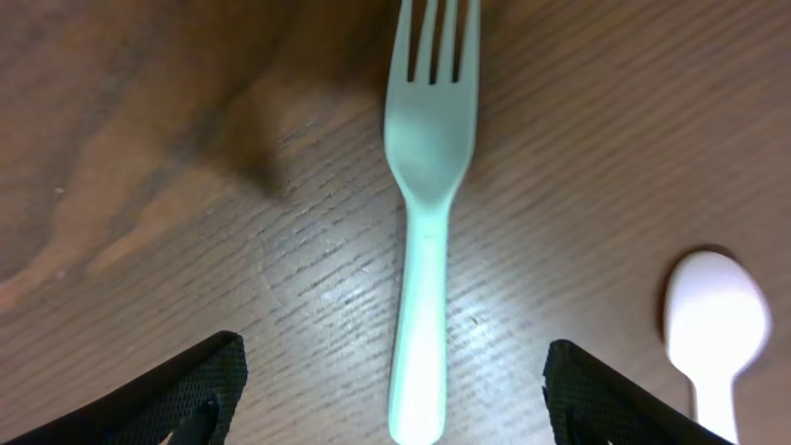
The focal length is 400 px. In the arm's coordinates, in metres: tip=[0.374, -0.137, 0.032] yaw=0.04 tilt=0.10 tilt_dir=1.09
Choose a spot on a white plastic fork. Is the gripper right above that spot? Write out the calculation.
White plastic fork: pixel (425, 173)
Spot straight below the gripper: (385, 279)
Gap right in the image: about 0.012 m
Gap up in the image: about 0.039 m
Image right, in the arm's axes = (cos(yaw), sin(yaw)) = (cos(0.04), sin(0.04)) = (0.999, 0.040)
Image up, in the arm's axes = (-sin(yaw), cos(yaw)) = (-0.040, 0.999)
Move = gap right * image right + gap up * image up = 0.012 * (0.999, 0.040) + 0.039 * (-0.040, 0.999) = (0.010, 0.039) m
Goal = tip + move = (0.374, -0.137) + (0.010, 0.039) = (0.384, -0.098) m
Distance to move = sqrt(0.010^2 + 0.039^2) = 0.040 m
Lined up (within 0.02 m)? 0.040 >= 0.02, so no
